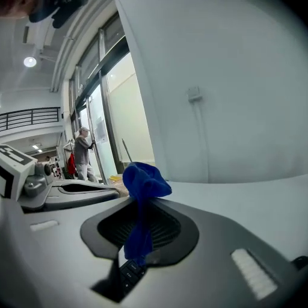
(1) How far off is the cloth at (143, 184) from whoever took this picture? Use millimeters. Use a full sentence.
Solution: The cloth at (143, 184) is at a depth of 104 mm.
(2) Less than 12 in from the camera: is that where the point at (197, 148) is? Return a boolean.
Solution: False
